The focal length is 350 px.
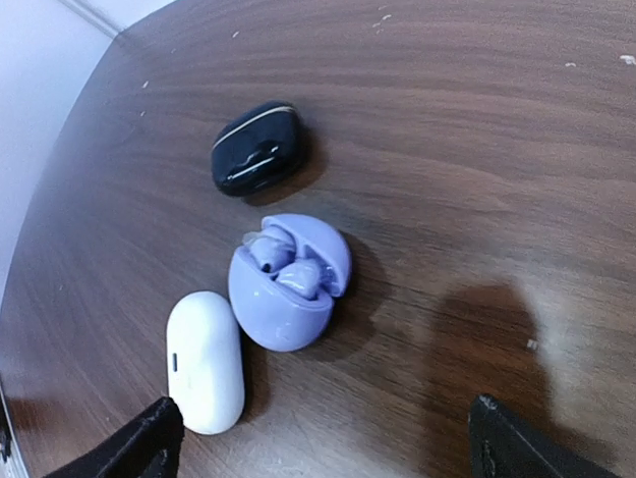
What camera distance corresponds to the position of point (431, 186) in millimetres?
134

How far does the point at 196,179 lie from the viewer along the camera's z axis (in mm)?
212

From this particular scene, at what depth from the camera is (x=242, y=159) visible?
0.527 feet

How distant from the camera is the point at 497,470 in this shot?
0.07m

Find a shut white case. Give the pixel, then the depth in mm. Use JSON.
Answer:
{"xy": [205, 360], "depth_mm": 135}

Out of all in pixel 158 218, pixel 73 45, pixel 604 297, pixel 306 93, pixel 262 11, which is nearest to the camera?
pixel 604 297

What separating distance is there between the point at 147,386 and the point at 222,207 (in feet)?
0.40

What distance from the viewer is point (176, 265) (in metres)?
0.20

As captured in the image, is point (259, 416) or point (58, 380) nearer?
point (259, 416)

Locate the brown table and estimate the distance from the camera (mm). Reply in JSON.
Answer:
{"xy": [478, 128], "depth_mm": 130}

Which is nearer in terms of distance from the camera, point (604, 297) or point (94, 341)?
point (604, 297)

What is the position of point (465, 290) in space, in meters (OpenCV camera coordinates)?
(0.053, 0.019, 0.116)

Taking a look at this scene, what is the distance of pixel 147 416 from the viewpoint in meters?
0.07

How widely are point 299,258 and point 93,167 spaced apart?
0.33 metres

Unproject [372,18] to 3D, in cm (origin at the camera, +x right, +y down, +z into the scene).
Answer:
(3.4, -13.6, 18.2)

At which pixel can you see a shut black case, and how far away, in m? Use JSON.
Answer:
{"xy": [255, 148], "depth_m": 0.158}

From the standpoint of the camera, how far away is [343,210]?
15.1cm

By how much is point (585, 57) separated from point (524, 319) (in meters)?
0.12

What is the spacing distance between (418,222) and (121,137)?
1.047 feet

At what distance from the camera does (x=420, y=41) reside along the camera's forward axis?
0.521 feet

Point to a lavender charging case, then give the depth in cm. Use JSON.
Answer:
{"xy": [287, 302], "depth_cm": 12.0}
